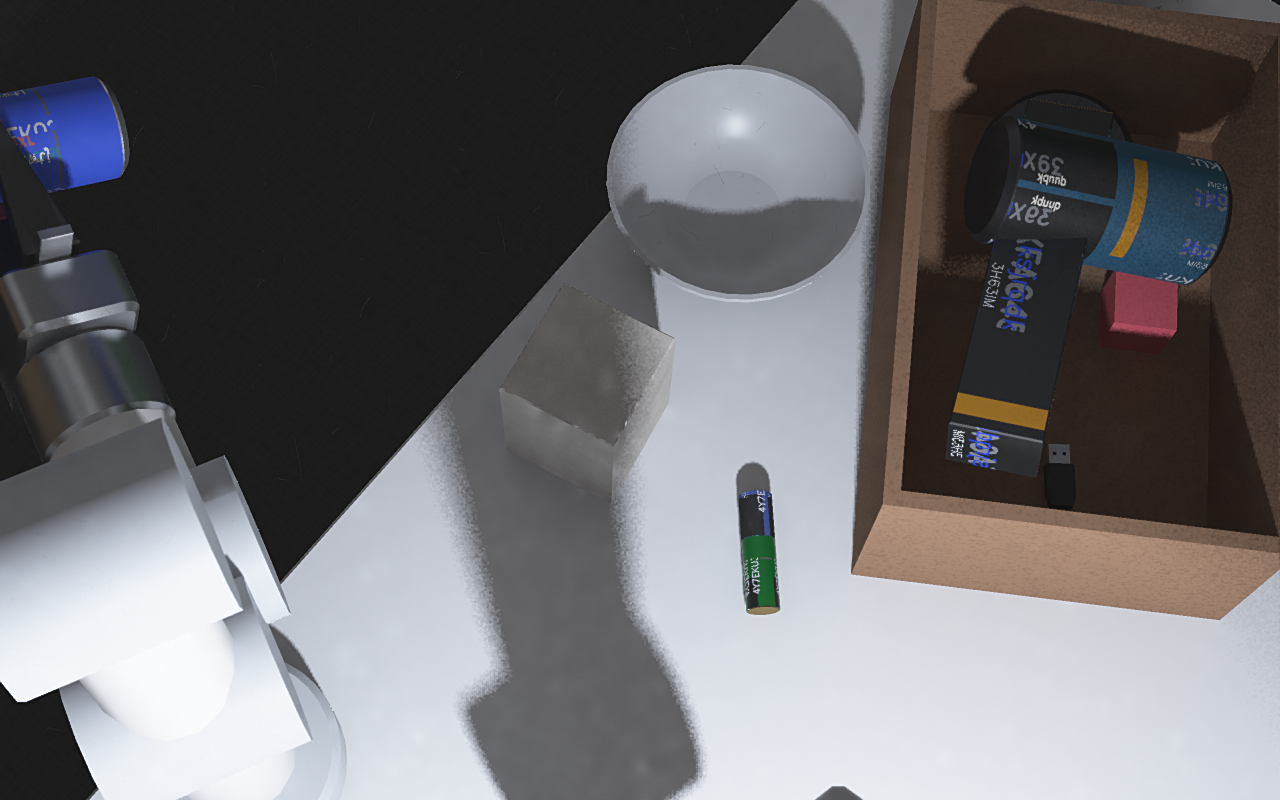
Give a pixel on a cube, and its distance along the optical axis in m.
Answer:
(1137,313), 1.059 m

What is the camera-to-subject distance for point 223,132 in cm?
191.6

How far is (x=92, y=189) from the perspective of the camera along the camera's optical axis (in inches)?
74.38

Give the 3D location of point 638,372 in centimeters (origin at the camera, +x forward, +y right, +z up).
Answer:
(97.9, -0.1, 1.4)

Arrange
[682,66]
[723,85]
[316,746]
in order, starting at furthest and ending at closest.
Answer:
[682,66] → [723,85] → [316,746]

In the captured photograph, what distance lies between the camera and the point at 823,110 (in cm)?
109.4

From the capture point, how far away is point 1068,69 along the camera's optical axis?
1085 millimetres

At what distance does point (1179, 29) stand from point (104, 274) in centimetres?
57.7

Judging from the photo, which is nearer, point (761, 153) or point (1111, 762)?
point (1111, 762)

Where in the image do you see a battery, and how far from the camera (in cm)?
(759, 552), 102.3 cm

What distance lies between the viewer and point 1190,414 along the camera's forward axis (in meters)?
1.075

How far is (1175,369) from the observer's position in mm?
1085

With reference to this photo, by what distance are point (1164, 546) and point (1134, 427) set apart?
14.9cm

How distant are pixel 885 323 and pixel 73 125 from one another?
0.429 metres

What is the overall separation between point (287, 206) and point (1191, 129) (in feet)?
3.328

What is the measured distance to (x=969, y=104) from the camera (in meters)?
1.132

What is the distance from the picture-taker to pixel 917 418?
107.0 cm

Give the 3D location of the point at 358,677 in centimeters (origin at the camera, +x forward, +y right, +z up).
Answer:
(101.1, -14.8, -14.6)

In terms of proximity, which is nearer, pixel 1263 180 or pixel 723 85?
pixel 1263 180
